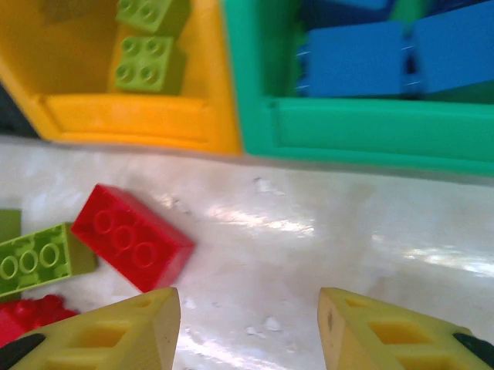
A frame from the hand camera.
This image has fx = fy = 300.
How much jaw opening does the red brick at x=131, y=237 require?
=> 3.6 cm
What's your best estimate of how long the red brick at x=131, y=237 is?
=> 6.7 cm
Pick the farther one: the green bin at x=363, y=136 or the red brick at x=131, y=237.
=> the red brick
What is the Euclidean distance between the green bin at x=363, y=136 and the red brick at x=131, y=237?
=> 12.5 cm
